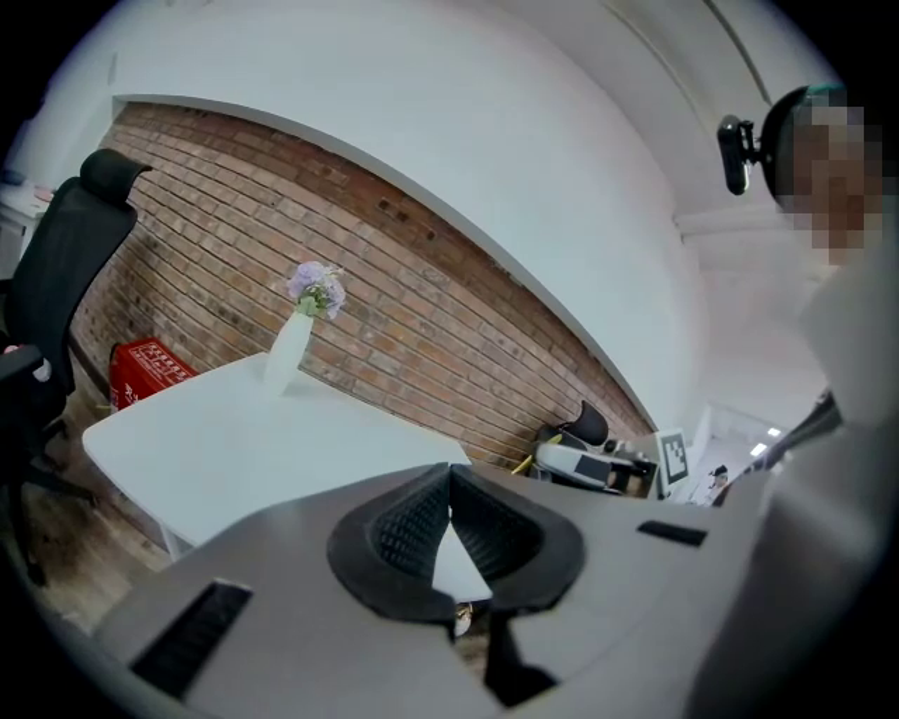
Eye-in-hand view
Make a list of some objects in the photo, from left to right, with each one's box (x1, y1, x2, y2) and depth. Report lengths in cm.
- white vase: [263, 312, 313, 397], 42.8 cm
- purple flower bouquet: [287, 261, 346, 320], 38.9 cm
- black office chair: [535, 400, 608, 451], 88.9 cm

